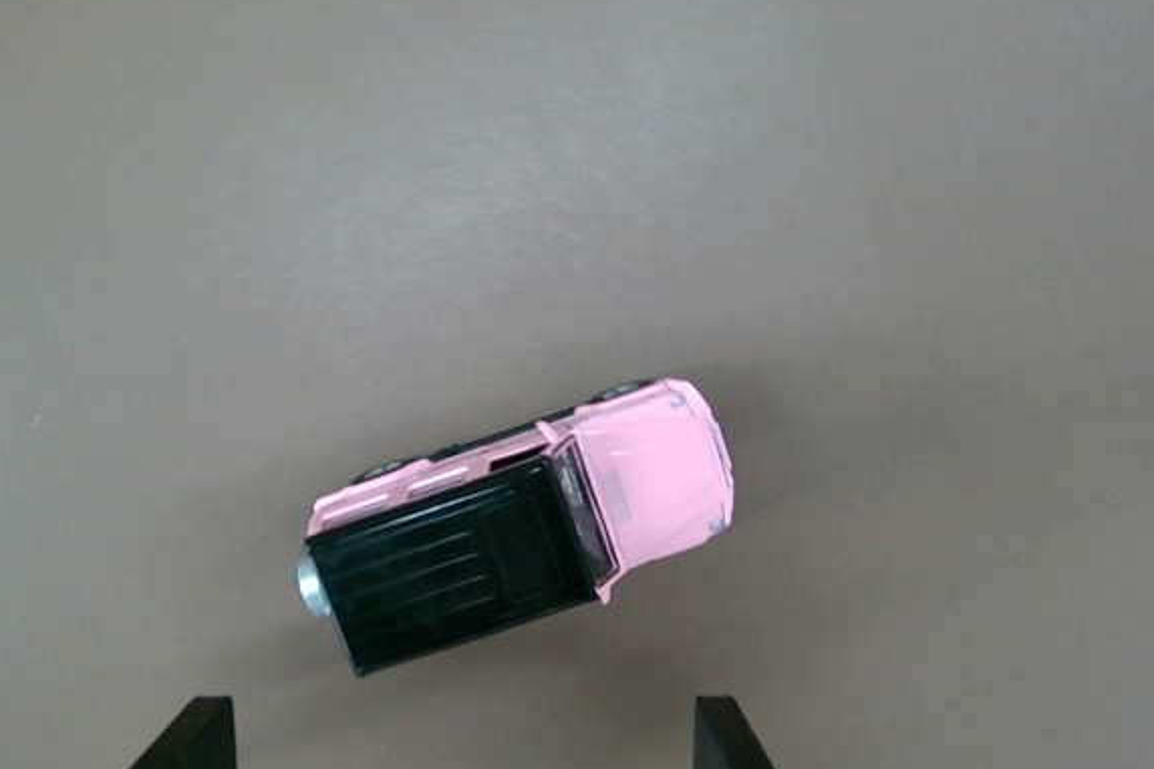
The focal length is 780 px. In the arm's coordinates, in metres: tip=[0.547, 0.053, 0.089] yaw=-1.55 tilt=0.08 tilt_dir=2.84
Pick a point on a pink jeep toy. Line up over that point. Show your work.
Pink jeep toy: pixel (454, 546)
Going straight down, the gripper lands at: (482, 611)
Error right in the picture ~ -0.007 m
Error up in the picture ~ 0.018 m
Picture right, in the arm's axes = (cos(yaw), sin(yaw)) = (cos(-1.55), sin(-1.55)) = (0.021, -1.000)
Picture up, in the arm's axes = (-sin(yaw), cos(yaw)) = (1.000, 0.021)
Move = error right * picture right + error up * picture up = -0.007 * (0.021, -1.000) + 0.018 * (1.000, 0.021) = (0.018, 0.007) m
Target = tip + move = (0.547, 0.053) + (0.018, 0.007) = (0.565, 0.060) m
Distance to move = sqrt(0.018**2 + 0.007**2) = 0.019 m
Already lined up (within 0.02 m)? 0.019 < 0.02, so yes
